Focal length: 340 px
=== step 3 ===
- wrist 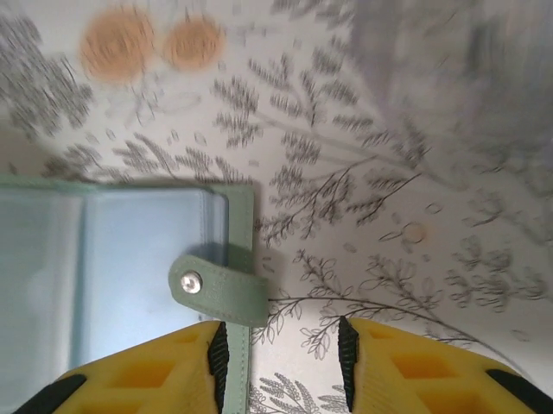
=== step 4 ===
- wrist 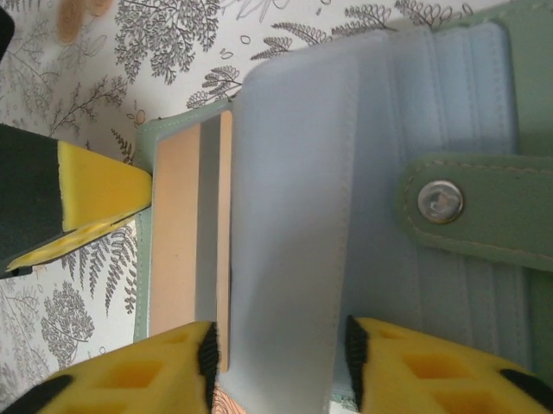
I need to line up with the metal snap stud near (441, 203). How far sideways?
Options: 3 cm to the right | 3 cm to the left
3 cm to the right
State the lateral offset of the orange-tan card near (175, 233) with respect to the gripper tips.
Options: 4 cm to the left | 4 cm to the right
4 cm to the left
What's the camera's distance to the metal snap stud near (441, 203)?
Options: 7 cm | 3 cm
7 cm
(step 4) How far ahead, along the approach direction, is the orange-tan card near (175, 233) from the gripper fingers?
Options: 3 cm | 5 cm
5 cm
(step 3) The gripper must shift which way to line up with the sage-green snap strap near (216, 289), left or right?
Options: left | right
left
